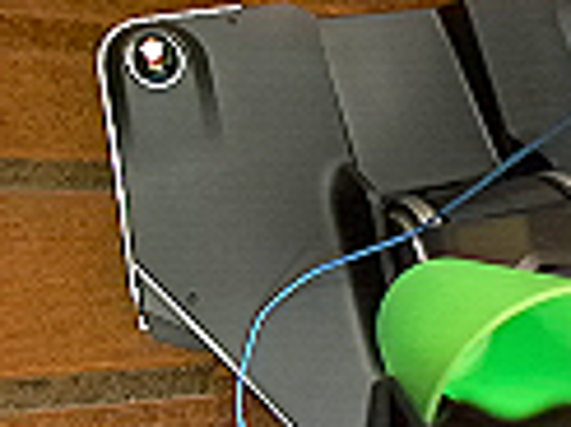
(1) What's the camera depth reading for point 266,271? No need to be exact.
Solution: 392 mm
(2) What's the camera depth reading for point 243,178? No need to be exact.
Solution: 412 mm
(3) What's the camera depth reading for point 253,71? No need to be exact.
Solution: 435 mm
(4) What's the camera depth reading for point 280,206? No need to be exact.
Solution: 406 mm
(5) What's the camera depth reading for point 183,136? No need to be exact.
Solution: 417 mm
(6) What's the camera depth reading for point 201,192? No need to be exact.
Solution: 407 mm
